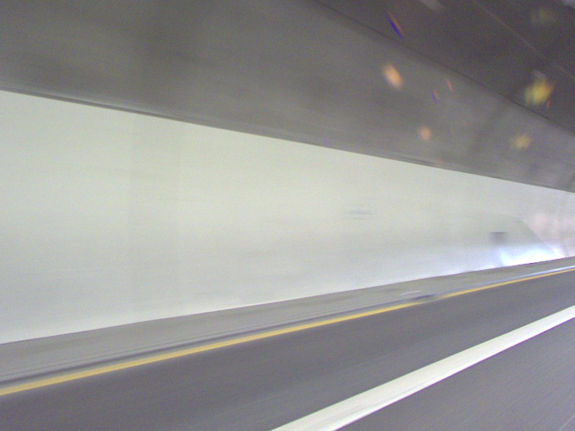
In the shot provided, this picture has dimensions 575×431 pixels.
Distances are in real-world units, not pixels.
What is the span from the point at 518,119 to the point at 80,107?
41.4 ft

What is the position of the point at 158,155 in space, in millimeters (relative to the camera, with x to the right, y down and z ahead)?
(-2014, -892, 6513)

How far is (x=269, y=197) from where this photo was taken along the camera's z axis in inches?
319

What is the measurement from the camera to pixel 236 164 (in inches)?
295

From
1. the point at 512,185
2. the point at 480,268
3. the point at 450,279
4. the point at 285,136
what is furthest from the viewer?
the point at 512,185

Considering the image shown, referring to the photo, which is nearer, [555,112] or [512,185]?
[555,112]

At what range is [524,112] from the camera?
1318 cm

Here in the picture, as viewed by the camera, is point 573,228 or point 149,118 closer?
point 149,118

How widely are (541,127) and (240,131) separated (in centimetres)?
1187

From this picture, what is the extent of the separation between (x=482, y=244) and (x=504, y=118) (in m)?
3.91

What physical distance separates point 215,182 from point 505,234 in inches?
484

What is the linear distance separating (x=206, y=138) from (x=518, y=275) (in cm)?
981

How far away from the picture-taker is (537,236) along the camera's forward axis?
17.7m

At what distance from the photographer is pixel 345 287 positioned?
30.4 ft

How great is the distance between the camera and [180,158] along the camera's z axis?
6.76 meters

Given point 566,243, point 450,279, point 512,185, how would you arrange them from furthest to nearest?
point 566,243, point 512,185, point 450,279

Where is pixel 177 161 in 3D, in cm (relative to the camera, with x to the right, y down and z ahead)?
(-178, -83, 673)

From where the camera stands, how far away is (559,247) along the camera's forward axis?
62.7ft

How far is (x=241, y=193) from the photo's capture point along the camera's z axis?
25.1 ft

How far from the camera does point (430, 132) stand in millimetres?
10976

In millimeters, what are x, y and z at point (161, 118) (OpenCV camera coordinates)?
(-1932, -1420, 6372)

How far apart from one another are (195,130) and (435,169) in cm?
756

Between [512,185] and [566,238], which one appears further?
[566,238]
